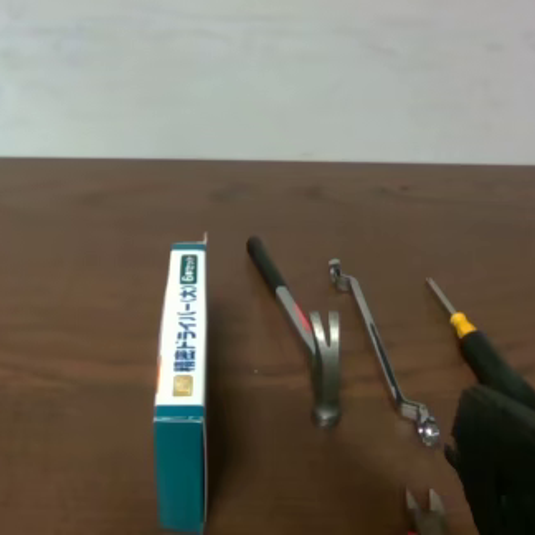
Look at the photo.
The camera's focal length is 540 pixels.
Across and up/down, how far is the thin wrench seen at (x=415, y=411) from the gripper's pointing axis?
Right 12.6 centimetres, then down 14.6 centimetres
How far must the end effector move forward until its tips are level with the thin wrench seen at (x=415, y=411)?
About 16.4 centimetres
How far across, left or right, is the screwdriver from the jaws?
Right 17.6 centimetres
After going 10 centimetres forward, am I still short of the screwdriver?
Yep
